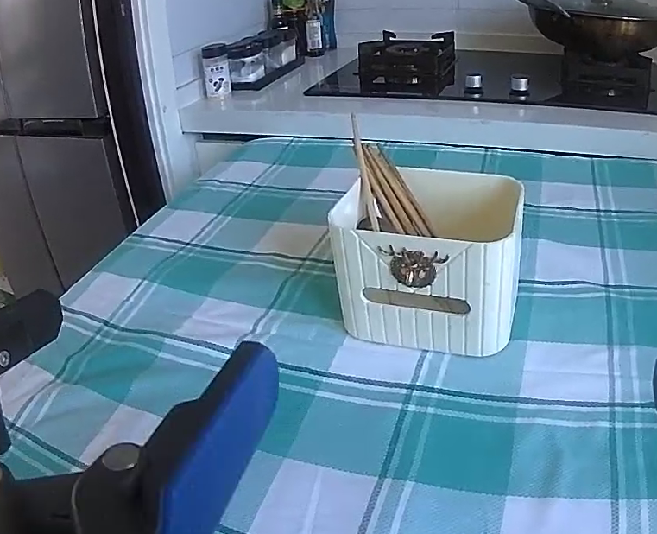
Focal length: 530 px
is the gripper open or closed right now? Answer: it's open
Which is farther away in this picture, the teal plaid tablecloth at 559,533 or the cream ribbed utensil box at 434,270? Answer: The cream ribbed utensil box
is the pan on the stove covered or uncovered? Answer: it's covered with a lid.
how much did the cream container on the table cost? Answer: can't tell from the photo
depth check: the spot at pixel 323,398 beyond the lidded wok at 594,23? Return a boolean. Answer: False
